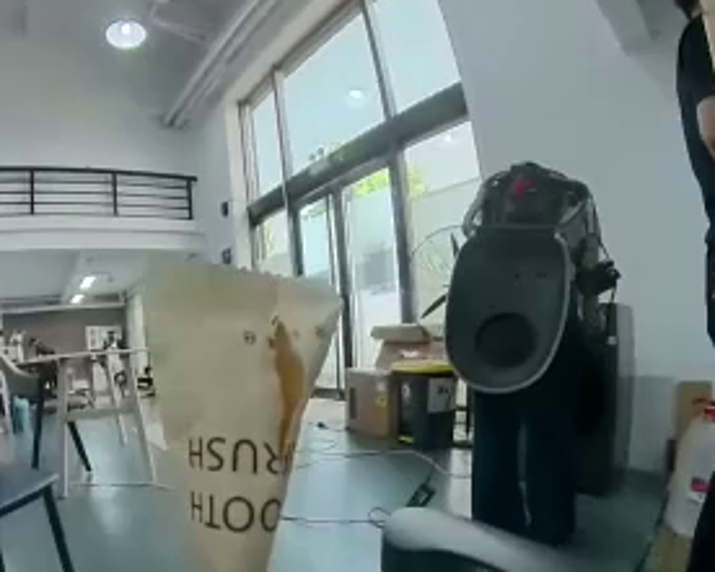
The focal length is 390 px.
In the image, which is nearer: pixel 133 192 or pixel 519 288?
pixel 519 288

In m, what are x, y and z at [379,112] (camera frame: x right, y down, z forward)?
(0.286, -1.770, 4.201)

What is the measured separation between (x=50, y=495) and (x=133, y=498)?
0.96m

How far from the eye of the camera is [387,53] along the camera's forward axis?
13.554 ft

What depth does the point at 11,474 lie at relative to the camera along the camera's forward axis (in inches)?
26.00

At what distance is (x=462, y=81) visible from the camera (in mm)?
3146

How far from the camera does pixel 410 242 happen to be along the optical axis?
390.1cm

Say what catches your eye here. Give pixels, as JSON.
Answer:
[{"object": "toothbrush", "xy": [244, 500]}]

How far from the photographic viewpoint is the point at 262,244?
5.54m

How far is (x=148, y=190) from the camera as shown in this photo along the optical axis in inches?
226.44

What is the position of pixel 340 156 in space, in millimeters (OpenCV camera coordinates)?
(-138, -1396, 4414)

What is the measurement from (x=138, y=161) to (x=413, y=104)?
436.1 cm

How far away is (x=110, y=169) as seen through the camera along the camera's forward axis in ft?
17.52

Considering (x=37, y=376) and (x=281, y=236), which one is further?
(x=281, y=236)

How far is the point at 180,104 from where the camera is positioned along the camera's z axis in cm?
573.7

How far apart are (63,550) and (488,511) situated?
56.76 inches

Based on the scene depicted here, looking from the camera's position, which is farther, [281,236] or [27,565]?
[281,236]

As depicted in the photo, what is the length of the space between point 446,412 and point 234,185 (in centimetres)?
436.2
